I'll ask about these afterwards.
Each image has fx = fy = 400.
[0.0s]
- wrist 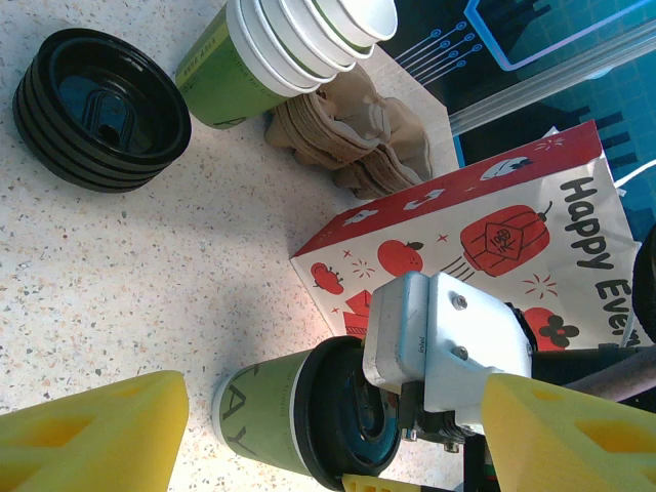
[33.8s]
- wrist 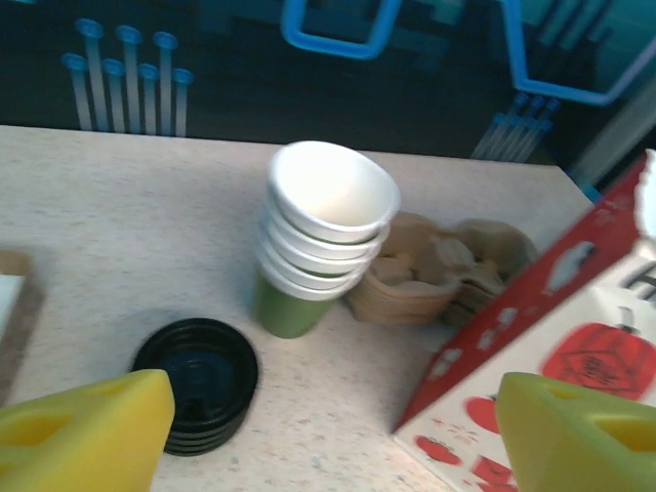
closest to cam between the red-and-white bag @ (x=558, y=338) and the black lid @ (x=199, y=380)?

the red-and-white bag

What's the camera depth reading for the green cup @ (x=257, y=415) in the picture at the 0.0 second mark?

about 10 inches

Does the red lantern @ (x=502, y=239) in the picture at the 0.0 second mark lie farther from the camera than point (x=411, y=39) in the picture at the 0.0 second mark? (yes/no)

no

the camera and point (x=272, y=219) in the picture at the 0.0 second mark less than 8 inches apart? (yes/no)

no

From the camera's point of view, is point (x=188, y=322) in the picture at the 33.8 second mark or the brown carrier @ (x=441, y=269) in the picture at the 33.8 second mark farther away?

the brown carrier @ (x=441, y=269) in the picture at the 33.8 second mark

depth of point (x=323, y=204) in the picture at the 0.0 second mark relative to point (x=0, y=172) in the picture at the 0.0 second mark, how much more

about 9 inches

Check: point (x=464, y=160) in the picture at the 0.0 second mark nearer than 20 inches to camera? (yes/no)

no

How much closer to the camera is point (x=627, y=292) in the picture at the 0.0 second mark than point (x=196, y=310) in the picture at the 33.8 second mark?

4 inches

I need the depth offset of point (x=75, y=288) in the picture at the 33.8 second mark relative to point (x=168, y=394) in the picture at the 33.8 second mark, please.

about 10 inches

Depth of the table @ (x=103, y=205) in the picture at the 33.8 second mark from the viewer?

about 17 inches

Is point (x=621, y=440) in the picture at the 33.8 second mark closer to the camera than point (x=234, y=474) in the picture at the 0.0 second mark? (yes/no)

yes

